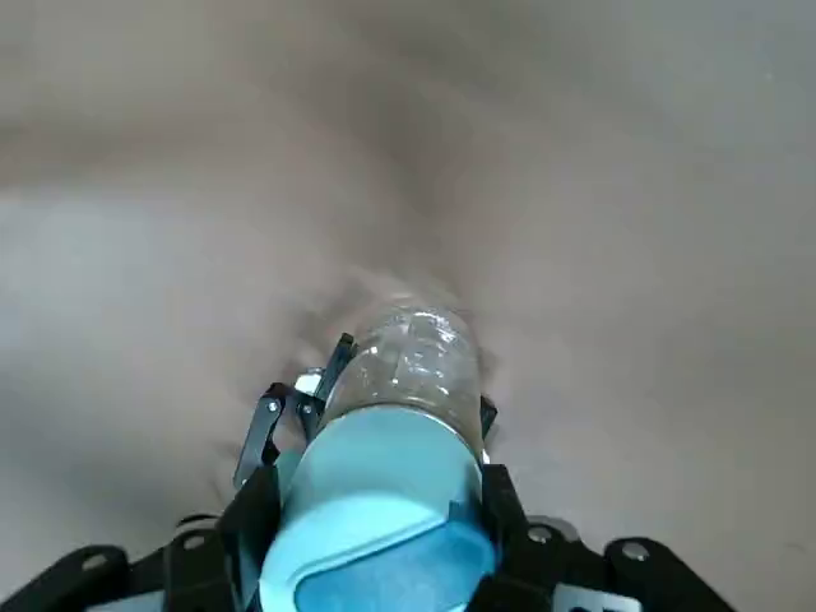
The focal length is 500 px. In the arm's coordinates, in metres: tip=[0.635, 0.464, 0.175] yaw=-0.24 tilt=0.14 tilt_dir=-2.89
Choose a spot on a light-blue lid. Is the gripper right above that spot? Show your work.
Light-blue lid: pixel (381, 510)
Where the gripper would land: (382, 481)
Error right in the image: about 0.007 m
Error up in the image: about 0.011 m (measured in the arm's xy plane; from this camera angle, the point appears below the landing spot)
Image right, in the arm's axes = (cos(yaw), sin(yaw)) = (cos(-0.24), sin(-0.24)) = (0.971, -0.238)
Image up, in the arm's axes = (-sin(yaw), cos(yaw)) = (0.238, 0.971)
Move = error right * image right + error up * image up = 0.007 * (0.971, -0.238) + 0.011 * (0.238, 0.971) = (0.009, 0.009) m
New position = tip + move = (0.635, 0.464) + (0.009, 0.009) = (0.644, 0.473) m
Length of the move = sqrt(0.009^2 + 0.009^2) = 0.013 m
Lined up (within 0.02 m)? 0.013 < 0.02, so yes
